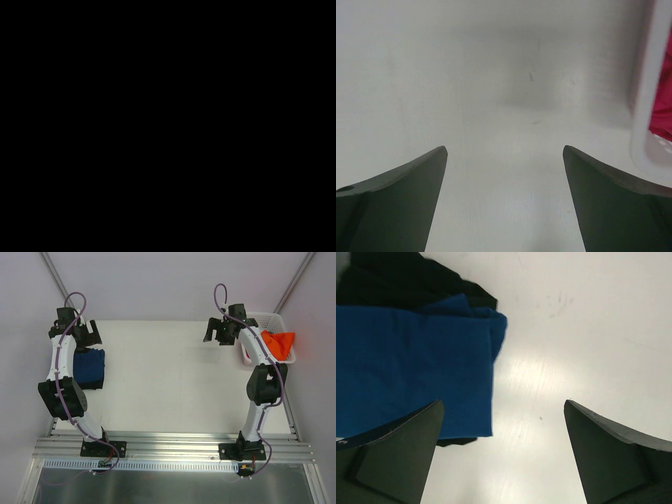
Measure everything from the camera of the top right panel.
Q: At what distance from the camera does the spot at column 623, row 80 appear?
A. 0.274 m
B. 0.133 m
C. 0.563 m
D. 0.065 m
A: A. 0.274 m
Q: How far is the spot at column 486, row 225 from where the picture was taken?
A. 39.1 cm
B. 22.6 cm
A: A. 39.1 cm
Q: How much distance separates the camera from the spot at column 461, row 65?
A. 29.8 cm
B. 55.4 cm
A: A. 29.8 cm
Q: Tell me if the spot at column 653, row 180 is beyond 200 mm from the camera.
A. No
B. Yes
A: B. Yes
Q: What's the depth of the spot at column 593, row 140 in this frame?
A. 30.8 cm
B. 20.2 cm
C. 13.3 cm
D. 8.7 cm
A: A. 30.8 cm
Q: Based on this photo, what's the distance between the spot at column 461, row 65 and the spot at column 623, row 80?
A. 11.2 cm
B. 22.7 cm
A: B. 22.7 cm
